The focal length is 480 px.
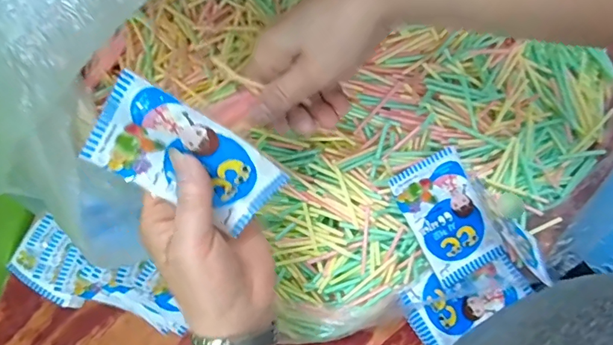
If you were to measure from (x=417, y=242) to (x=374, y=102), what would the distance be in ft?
0.432

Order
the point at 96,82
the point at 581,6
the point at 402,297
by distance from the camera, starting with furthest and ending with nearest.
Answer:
the point at 96,82 > the point at 402,297 > the point at 581,6

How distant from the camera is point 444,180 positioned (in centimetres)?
42.3

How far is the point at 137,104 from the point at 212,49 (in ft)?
0.649

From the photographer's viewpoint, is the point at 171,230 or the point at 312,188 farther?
the point at 312,188

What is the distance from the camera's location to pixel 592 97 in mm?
461

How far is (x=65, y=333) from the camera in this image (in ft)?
1.463

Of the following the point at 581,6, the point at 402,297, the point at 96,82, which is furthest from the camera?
the point at 96,82

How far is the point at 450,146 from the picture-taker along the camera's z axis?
427mm

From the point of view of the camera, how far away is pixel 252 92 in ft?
1.092

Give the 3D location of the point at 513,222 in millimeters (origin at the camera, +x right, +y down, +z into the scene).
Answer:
(183, 44, 419)

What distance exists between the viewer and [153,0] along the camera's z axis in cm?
45.2

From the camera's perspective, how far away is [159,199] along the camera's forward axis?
289mm

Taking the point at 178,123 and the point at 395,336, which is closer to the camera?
the point at 178,123

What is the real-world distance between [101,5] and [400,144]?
28.2cm

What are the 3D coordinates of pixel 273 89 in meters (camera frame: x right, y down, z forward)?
(-0.022, -0.056, 0.320)

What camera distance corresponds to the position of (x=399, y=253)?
1.375 feet

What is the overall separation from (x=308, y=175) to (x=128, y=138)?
18.2 centimetres

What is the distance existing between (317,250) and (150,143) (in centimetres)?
18.8

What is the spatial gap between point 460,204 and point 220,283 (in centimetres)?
24.0

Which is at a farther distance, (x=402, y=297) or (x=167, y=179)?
(x=402, y=297)

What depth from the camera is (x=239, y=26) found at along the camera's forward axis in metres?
0.439

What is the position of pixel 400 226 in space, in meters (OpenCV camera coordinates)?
(0.083, 0.047, 0.421)
